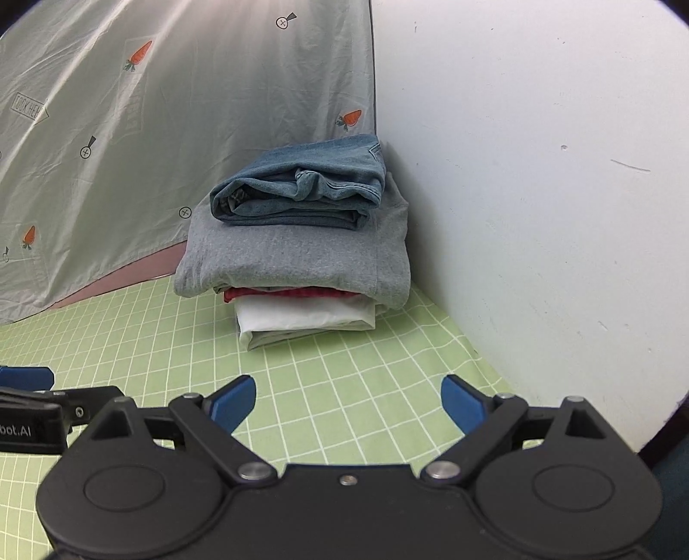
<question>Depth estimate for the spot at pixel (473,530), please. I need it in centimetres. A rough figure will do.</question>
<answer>4 cm</answer>
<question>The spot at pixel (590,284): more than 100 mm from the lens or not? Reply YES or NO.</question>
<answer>YES</answer>
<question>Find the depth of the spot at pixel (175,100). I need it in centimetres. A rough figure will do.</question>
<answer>47 cm</answer>
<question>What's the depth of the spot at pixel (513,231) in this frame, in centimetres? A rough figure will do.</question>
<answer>32 cm</answer>
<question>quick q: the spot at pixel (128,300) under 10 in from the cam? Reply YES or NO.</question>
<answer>NO</answer>
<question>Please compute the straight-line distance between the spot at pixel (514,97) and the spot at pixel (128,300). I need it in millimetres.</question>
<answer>840 mm</answer>
